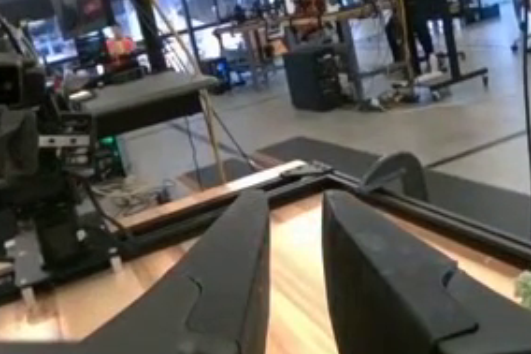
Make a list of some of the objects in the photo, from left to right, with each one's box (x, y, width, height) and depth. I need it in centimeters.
1. standing desk: [213, 19, 60, 69]; 566.6 cm
2. standing desk: [279, 4, 112, 101]; 506.5 cm
3. black desktop computer: [284, 45, 58, 67]; 511.7 cm

